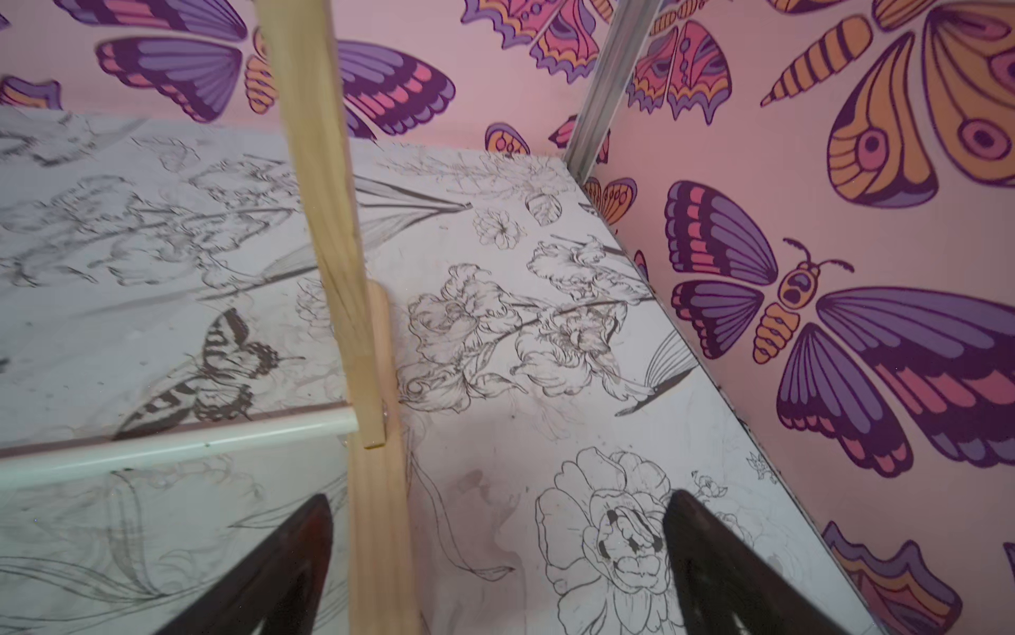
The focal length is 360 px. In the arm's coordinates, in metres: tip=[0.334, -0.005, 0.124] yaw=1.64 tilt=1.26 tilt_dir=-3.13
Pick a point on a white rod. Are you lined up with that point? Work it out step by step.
White rod: pixel (333, 419)
Spot straight below the gripper: (455, 599)
Error right in the image ≈ -0.076 m
Error up in the image ≈ 0.065 m
Image right, in the arm's axes = (cos(yaw), sin(yaw)) = (cos(1.64), sin(1.64)) = (-0.069, 0.998)
Image up, in the arm's axes = (-sin(yaw), cos(yaw)) = (-0.998, -0.069)
Move = error right × image right + error up × image up = -0.076 × (-0.069, 0.998) + 0.065 × (-0.998, -0.069) = (-0.060, -0.080) m
Goal = tip + move = (0.334, -0.005) + (-0.060, -0.080) = (0.274, -0.085) m
Distance to move = √((-0.060)² + (-0.080)²) = 0.100 m
Lined up (within 0.02 m)? 0.100 ≥ 0.02, so no
